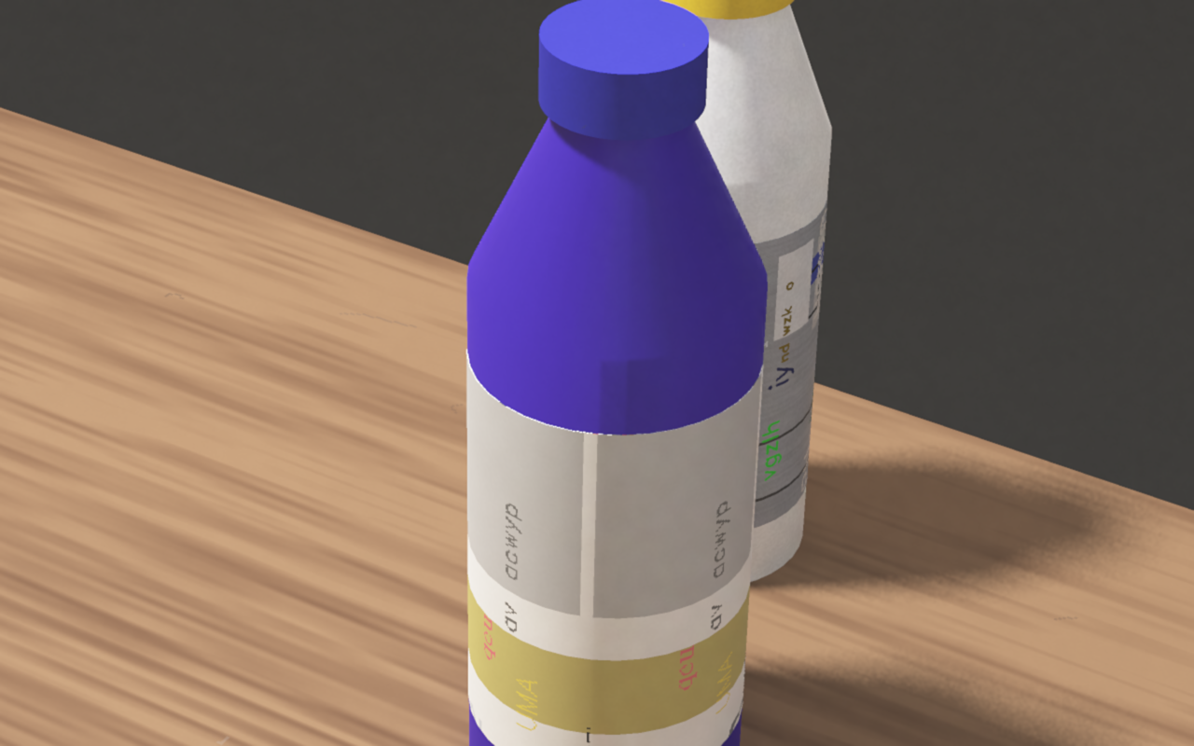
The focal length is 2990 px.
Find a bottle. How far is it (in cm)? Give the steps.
Location: (613, 405)
Edge pixels: (466, 373), (762, 373)
Size in the image = 762 - 466 = 296 px
Physical size ≈ 5.5 cm
Depth = focal length × physical size / size in the image = 2990 × 5.5 / 296 = 55.6 cm
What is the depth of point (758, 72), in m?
0.602
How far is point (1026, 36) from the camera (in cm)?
263.6
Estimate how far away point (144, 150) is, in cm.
243.6
